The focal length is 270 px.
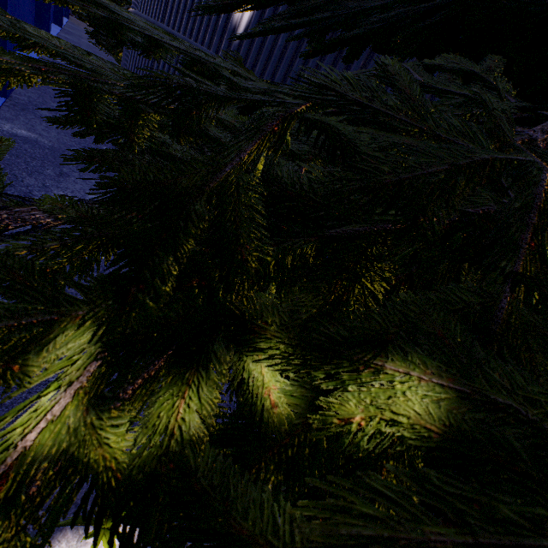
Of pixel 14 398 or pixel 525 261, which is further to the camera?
pixel 14 398

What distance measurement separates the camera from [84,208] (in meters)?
1.02

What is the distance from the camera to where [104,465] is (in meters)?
0.71

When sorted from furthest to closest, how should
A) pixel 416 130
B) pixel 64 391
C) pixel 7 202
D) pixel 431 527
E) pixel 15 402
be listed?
pixel 15 402 → pixel 416 130 → pixel 7 202 → pixel 64 391 → pixel 431 527

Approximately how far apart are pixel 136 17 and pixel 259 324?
1932 mm

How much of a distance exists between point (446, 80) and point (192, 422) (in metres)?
2.82

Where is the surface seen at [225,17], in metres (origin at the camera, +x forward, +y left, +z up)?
(4.08, 0.72, 3.82)

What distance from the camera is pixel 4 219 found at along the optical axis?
0.89 meters

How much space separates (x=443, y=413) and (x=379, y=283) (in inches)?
18.4

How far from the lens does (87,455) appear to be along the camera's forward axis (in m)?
0.70

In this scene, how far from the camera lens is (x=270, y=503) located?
0.56 meters

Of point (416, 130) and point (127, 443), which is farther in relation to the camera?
point (416, 130)

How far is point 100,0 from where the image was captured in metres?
1.49

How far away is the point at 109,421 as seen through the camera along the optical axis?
2.45 feet

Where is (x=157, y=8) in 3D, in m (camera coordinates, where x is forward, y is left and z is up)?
(5.05, 2.14, 4.90)

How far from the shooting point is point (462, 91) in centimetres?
201

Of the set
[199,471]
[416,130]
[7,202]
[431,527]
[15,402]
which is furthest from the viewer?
[15,402]

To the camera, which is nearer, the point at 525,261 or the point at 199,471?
the point at 199,471

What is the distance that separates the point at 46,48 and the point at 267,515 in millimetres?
1898

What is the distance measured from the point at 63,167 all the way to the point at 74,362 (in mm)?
5907

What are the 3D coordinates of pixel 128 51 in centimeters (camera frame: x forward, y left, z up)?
(624, 330, 506)

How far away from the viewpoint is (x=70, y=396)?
0.73 m

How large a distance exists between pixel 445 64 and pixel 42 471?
3.41 m
